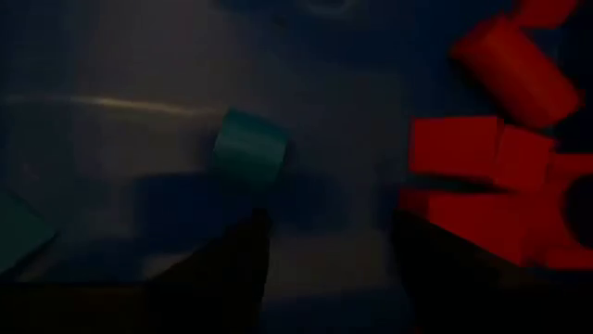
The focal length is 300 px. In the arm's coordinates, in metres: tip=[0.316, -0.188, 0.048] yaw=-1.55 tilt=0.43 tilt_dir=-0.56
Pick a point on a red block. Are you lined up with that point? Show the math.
Red block: at (525, 82)
Going straight down, the gripper lands at: (299, 205)
Offset right in the picture ≈ 0.111 m
Offset up in the picture ≈ 0.063 m
Picture right, in the arm's axes = (cos(yaw), sin(yaw)) = (cos(-1.55), sin(-1.55)) = (0.021, -1.000)
Picture up, in the arm's axes = (-sin(yaw), cos(yaw)) = (1.000, 0.021)
Move = offset right * picture right + offset up * picture up = 0.111 * (0.021, -1.000) + 0.063 * (1.000, 0.021) = (0.065, -0.110) m
Target = tip + move = (0.316, -0.188) + (0.065, -0.110) = (0.381, -0.298) m
Distance to move = sqrt(0.065^2 + (-0.110)^2) = 0.128 m
Lined up (within 0.02 m)? 0.128 >= 0.02, so no
